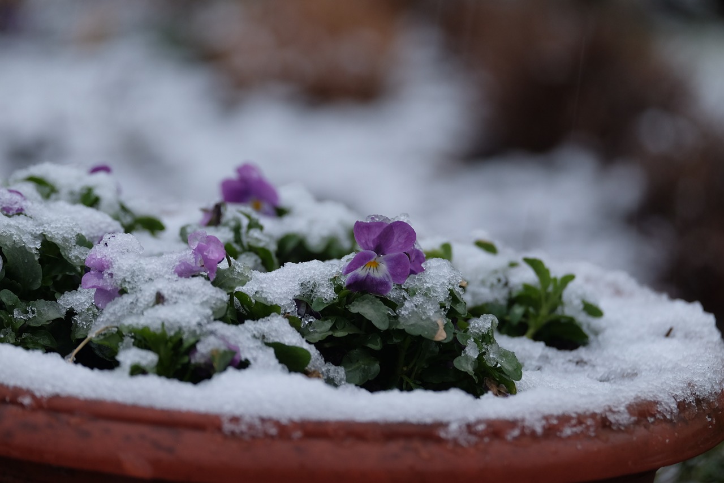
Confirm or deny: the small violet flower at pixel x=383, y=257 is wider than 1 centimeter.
Yes.
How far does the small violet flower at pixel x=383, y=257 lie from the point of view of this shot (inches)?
16.9 inches.
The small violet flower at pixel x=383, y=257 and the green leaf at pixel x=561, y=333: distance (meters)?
0.153 meters.
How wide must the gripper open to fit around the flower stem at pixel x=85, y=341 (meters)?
0.002 meters.
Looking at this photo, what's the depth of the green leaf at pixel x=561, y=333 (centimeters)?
53.9 centimeters.
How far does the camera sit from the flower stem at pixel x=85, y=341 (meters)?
0.402 meters.
